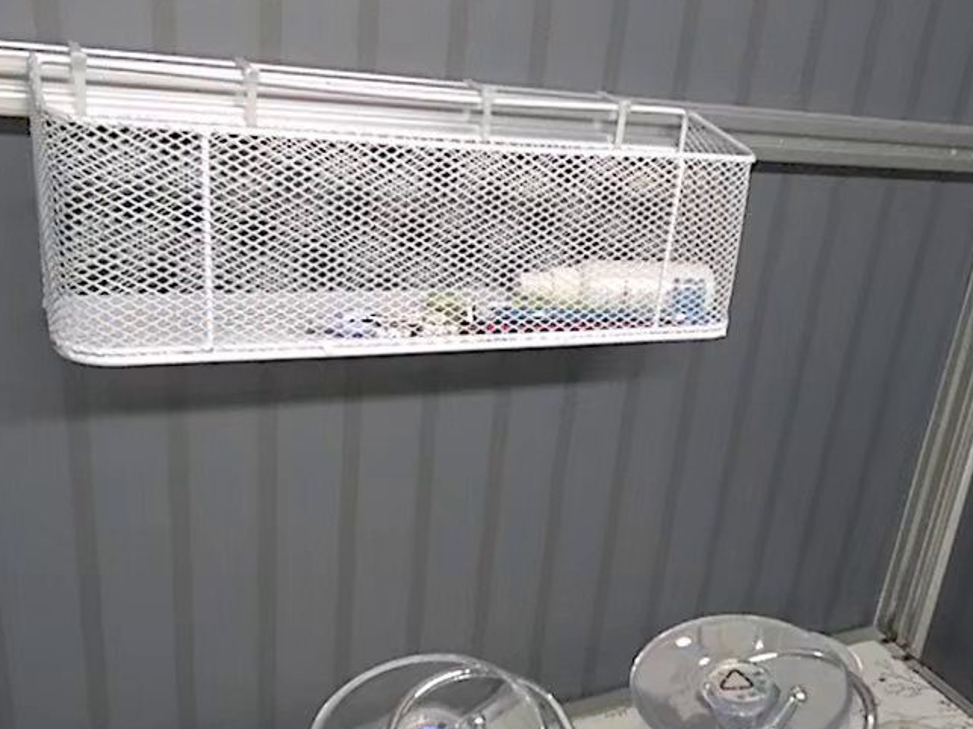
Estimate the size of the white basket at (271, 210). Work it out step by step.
Actual span ≈ 39.3 cm
Opposite edges: (40, 207), (743, 207)
Span in pixels = 743 - 40 = 703 px
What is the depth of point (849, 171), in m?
0.817
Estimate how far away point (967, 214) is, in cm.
90.1
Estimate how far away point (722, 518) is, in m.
0.907
